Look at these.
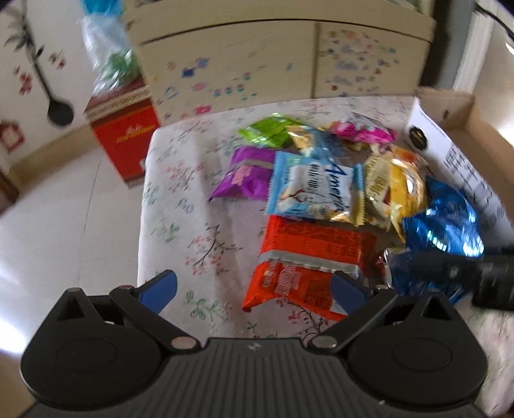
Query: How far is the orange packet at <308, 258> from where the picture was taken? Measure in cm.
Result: About 18.0 centimetres.
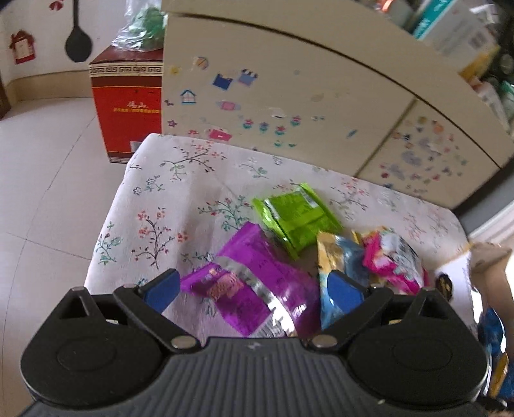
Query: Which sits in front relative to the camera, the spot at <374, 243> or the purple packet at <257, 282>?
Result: That's the purple packet at <257, 282>.
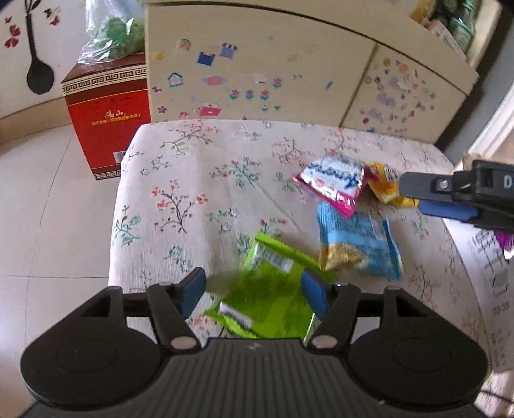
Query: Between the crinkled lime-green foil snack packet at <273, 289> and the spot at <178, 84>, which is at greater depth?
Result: The spot at <178, 84> is the more distant one.
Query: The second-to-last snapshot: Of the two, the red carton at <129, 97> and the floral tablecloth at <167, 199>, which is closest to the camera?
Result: The floral tablecloth is nearer.
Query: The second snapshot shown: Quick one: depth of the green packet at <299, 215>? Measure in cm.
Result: Around 23.4 centimetres.
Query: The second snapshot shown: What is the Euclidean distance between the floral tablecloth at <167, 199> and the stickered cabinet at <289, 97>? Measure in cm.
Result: Roughly 16.0 centimetres in a straight line.
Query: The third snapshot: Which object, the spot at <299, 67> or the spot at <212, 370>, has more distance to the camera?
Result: I think the spot at <299, 67>.
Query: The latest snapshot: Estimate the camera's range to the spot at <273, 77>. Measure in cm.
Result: Maybe 24.9 centimetres.
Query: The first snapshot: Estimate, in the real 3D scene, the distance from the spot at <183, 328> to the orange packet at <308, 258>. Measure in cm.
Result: It comes to 12.0 centimetres.
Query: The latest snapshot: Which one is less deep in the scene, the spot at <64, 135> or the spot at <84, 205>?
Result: The closer one is the spot at <84, 205>.
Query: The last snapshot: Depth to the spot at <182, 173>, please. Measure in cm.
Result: 22.2 centimetres from the camera.
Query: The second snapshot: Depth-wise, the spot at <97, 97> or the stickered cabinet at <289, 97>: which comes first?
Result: the stickered cabinet at <289, 97>
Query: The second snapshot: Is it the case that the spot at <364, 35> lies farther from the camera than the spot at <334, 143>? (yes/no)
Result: no
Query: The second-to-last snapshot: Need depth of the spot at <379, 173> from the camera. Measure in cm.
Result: The camera is 30.3 centimetres from the spot at <379, 173>.
